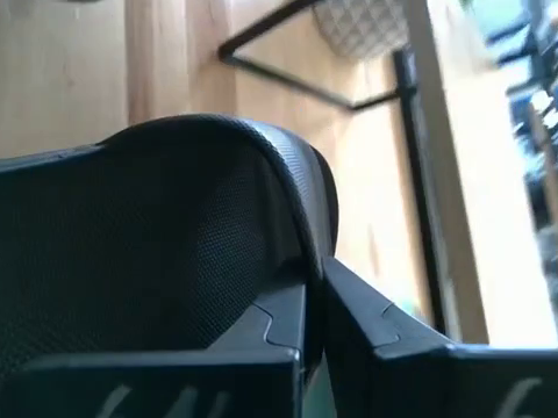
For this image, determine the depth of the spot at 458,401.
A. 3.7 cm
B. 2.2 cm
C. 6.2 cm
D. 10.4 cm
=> A
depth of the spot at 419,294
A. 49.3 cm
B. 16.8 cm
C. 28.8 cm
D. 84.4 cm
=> A
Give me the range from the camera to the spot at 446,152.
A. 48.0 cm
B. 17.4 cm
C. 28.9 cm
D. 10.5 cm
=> B
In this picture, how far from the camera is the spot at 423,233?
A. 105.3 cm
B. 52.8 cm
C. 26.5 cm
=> B
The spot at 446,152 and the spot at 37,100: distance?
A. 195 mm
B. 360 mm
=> A
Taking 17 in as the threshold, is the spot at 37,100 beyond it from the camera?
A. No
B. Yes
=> A
